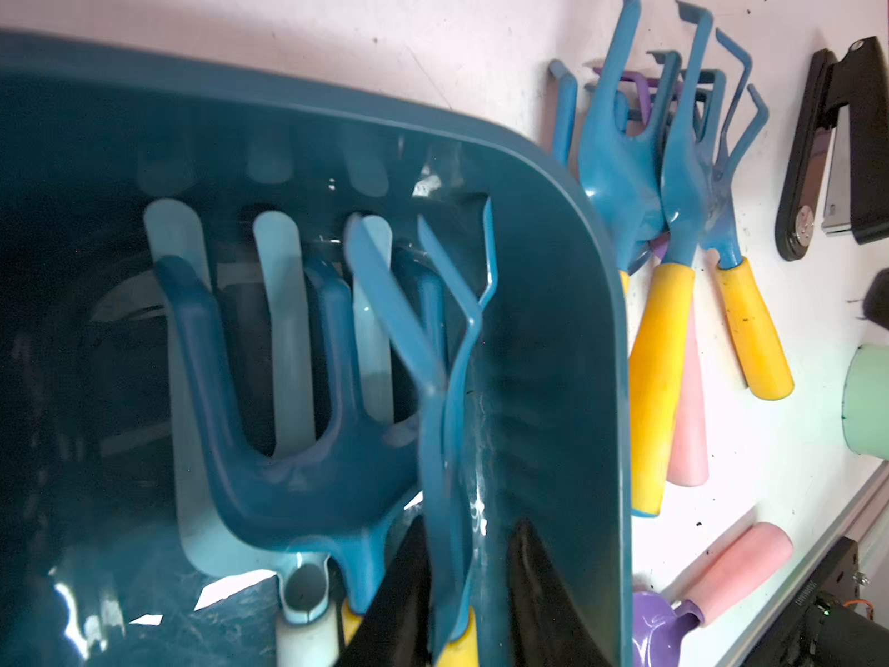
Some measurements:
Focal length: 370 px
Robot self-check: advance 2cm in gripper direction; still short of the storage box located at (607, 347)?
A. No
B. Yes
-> B
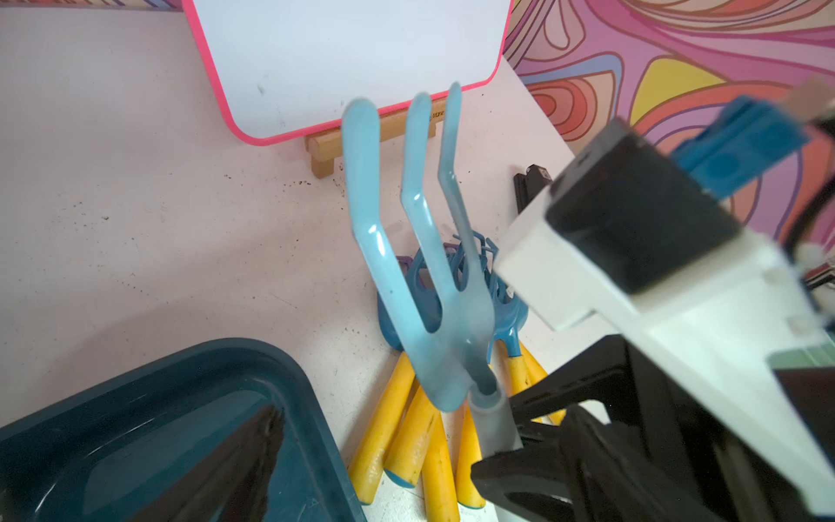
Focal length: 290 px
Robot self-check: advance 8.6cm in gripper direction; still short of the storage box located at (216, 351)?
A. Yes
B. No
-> B
